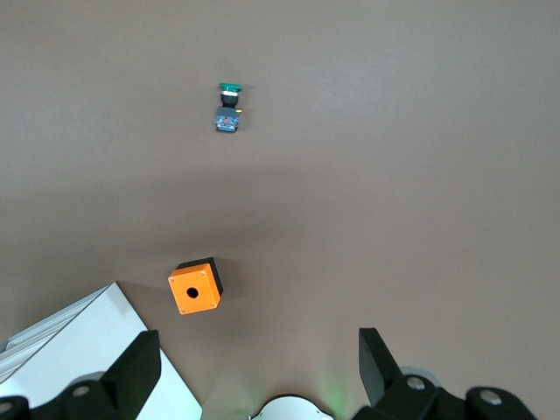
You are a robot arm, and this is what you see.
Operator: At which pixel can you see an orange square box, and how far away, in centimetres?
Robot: 195,287, 61.3 cm
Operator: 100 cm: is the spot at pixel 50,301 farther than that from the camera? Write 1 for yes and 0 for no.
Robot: 0
